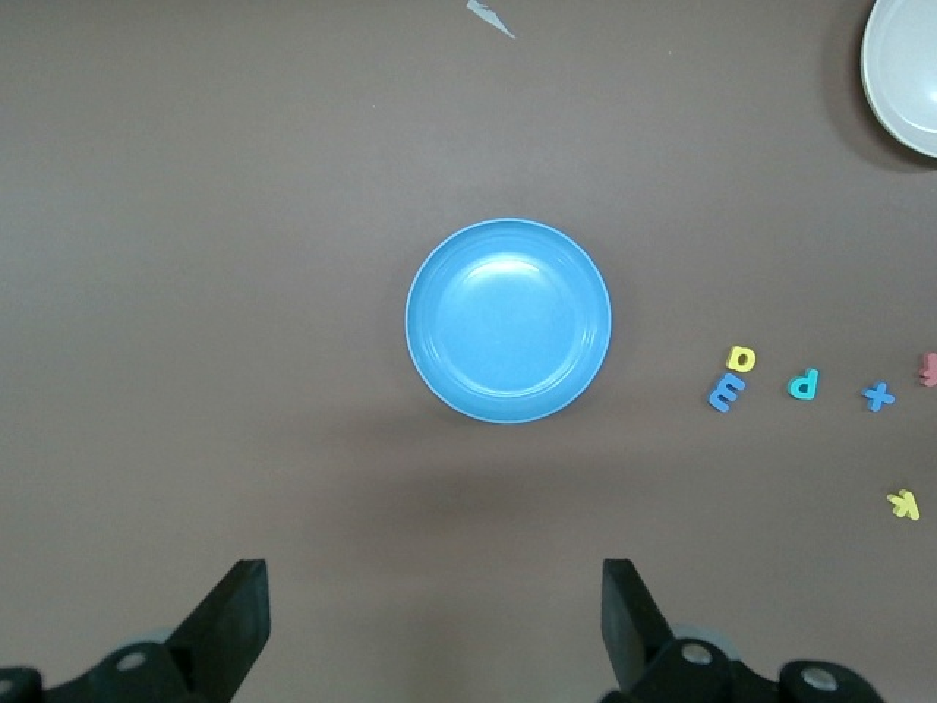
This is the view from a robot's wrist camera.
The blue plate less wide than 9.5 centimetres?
Nope
